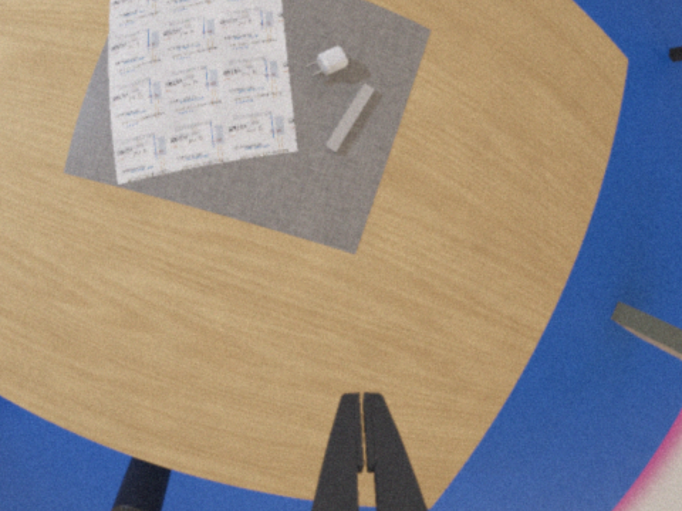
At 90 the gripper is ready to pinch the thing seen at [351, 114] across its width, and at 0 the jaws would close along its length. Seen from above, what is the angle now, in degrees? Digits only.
60
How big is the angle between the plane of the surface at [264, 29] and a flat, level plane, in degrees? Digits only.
0
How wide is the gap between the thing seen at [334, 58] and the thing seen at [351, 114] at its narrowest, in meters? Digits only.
0.03
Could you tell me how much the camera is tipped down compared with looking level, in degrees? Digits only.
74
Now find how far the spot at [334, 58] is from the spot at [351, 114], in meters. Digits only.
0.07
